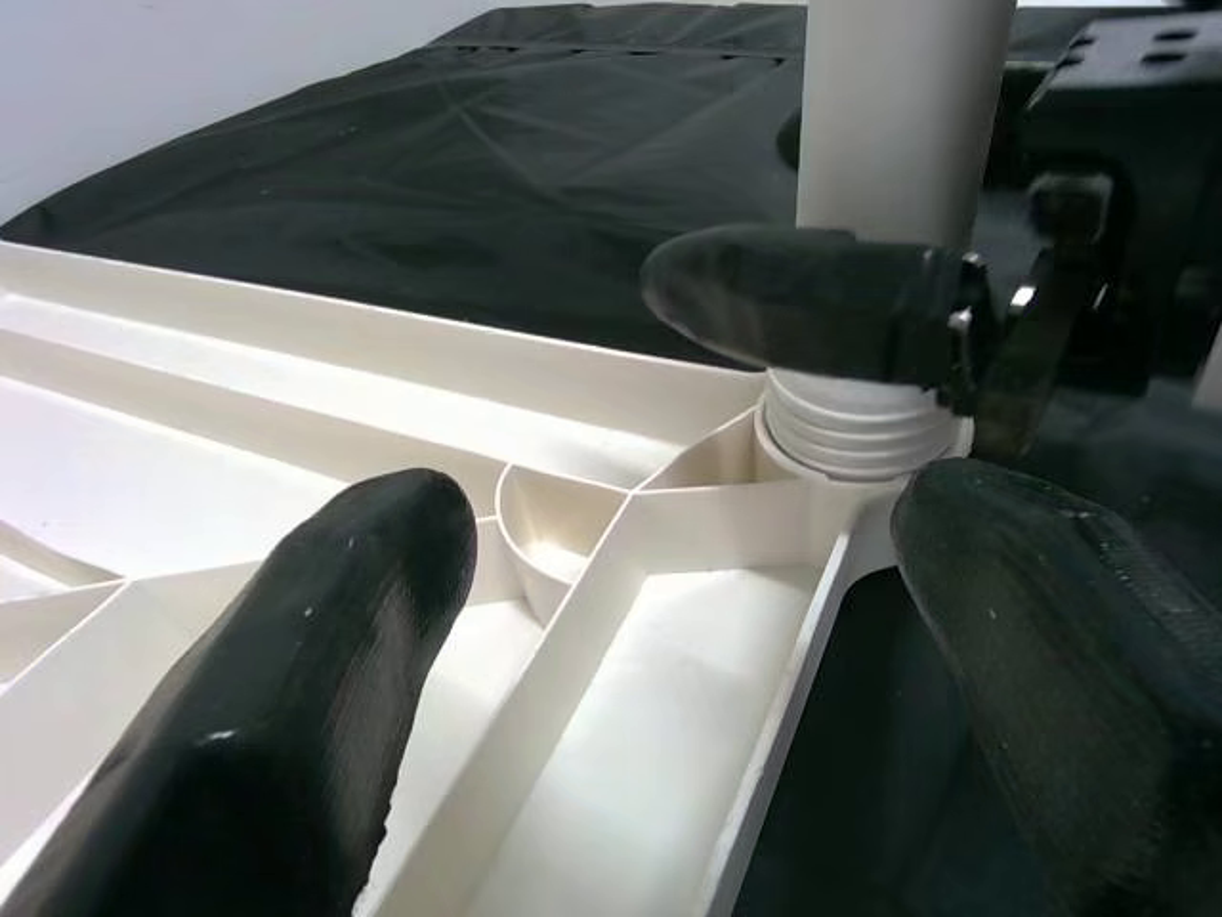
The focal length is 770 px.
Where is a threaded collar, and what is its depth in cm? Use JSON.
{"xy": [852, 425], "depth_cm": 16.3}
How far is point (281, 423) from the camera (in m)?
0.265
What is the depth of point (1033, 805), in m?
0.071
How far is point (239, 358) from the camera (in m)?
0.311
